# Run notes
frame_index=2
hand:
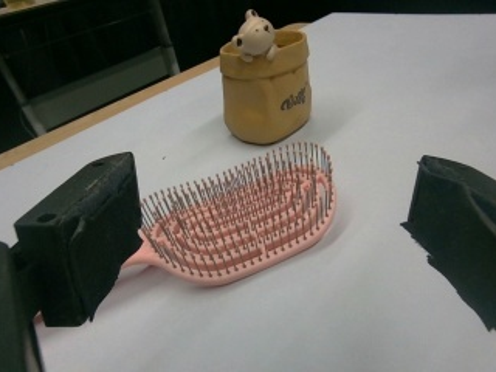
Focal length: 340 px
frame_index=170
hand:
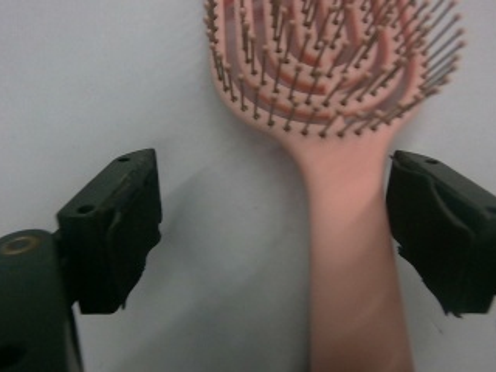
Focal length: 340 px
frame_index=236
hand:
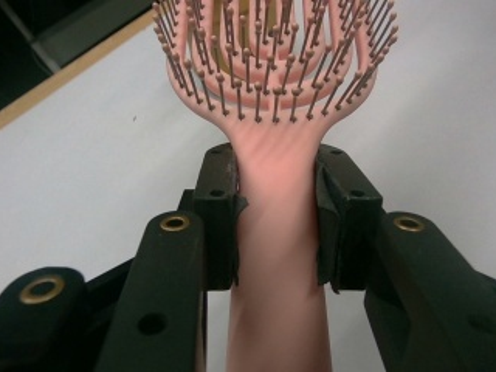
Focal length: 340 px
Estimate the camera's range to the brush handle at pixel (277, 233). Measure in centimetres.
8.8cm
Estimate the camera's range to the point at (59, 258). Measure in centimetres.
21.6cm
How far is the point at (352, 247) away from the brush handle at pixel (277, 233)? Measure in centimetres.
2.0cm
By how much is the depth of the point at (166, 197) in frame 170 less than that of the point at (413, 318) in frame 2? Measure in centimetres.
4.5cm
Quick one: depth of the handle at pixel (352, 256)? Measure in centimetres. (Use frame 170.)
8.5cm
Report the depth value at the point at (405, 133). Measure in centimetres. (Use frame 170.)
11.4cm
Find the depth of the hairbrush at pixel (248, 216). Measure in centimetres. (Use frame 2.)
20.9cm
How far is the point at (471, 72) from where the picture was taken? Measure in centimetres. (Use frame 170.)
11.7cm
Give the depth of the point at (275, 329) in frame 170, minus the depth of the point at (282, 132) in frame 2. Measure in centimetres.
-19.2cm
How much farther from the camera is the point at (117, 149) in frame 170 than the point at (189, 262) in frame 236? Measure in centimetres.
5.2cm
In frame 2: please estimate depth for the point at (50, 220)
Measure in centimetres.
6.8cm
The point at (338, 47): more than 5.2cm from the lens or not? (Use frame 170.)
yes
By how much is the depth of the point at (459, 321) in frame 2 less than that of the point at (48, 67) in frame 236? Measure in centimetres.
128.0cm
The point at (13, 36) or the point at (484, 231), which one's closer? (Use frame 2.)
the point at (484, 231)
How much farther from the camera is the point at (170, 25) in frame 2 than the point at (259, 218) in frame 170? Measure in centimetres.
162.8cm
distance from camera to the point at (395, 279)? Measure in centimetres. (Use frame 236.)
6.3cm
